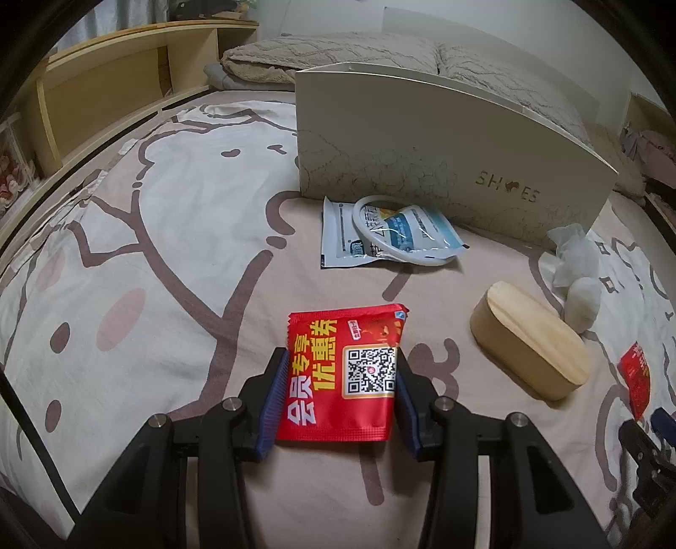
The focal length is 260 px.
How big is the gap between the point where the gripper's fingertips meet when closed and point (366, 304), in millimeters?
34

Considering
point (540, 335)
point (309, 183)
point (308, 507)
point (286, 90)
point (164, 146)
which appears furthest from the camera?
point (286, 90)

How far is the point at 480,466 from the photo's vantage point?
8.5cm

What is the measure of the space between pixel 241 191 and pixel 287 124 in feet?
0.690

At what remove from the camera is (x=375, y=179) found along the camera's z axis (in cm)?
19.7

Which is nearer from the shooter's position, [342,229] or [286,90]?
[342,229]

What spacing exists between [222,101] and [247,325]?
71.6 centimetres

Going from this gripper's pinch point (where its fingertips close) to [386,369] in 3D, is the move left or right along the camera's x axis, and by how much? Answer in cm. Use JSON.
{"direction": "right", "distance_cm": 2.0}

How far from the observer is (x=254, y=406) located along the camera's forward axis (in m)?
0.075

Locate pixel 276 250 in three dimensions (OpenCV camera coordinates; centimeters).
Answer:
(-3.8, -2.5, 16.4)

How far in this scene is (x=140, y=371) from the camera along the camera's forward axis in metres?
0.102

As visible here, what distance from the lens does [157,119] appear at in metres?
0.437

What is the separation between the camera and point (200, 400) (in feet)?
0.326

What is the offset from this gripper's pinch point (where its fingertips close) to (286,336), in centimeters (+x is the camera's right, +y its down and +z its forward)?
(-2.4, -1.2, -0.5)

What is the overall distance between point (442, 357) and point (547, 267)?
154 millimetres

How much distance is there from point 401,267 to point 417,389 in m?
0.094

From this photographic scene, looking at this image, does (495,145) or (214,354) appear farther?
(495,145)

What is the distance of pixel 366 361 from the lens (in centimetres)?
10.1

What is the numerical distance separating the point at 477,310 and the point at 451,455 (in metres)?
0.099

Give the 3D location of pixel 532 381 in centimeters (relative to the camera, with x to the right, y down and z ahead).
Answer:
(10.8, 5.0, 10.6)

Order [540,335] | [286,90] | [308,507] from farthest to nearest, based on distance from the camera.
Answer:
[286,90], [540,335], [308,507]

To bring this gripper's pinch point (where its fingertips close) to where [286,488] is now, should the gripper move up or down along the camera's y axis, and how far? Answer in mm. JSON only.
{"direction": "down", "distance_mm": 43}

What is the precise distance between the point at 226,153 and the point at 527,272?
35.2 centimetres

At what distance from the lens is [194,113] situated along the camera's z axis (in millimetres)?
347

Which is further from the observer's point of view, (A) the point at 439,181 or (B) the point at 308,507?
(A) the point at 439,181

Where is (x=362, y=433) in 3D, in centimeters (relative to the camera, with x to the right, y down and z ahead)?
(1.0, 5.4, 8.7)

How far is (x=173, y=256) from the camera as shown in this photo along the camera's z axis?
157 millimetres
